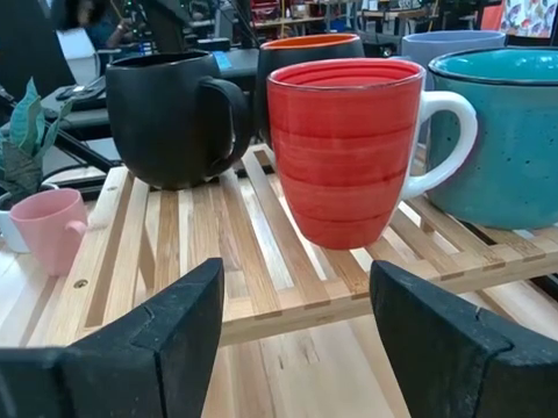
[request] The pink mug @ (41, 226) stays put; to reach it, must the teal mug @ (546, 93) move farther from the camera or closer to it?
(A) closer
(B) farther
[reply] B
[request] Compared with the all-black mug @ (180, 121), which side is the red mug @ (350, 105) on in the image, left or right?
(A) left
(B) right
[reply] B
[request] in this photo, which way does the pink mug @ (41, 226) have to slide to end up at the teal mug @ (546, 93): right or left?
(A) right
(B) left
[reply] A
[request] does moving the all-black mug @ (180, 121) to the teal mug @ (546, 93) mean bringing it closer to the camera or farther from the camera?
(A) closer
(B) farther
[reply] A
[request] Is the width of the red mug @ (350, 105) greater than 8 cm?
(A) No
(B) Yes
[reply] B
